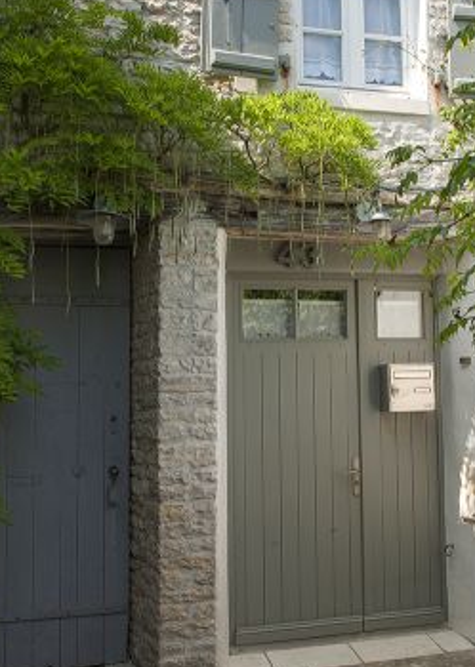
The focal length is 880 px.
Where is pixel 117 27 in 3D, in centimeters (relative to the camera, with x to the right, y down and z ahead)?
(-56, -143, 402)

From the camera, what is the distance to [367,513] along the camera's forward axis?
4821mm

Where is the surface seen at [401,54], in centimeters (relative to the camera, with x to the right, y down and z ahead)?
(87, -149, 453)

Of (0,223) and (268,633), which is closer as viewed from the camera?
(0,223)

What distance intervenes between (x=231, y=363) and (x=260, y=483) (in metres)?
0.64

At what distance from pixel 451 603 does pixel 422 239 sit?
2.76m

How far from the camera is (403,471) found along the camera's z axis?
487cm

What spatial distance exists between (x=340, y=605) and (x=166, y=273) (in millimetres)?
2038

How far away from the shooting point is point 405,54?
452 centimetres

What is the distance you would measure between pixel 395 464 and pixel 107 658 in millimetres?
1752

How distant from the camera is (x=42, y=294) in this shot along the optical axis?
4448 mm

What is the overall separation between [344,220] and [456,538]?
1855 millimetres

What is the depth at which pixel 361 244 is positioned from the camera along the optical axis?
454 cm

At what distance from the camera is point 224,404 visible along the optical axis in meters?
4.20

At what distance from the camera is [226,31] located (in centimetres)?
409

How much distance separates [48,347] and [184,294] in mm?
791

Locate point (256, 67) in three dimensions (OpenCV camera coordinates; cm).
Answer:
(9, -128, 412)

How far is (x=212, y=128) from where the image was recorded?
12.8 feet

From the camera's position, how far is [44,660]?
4.40m
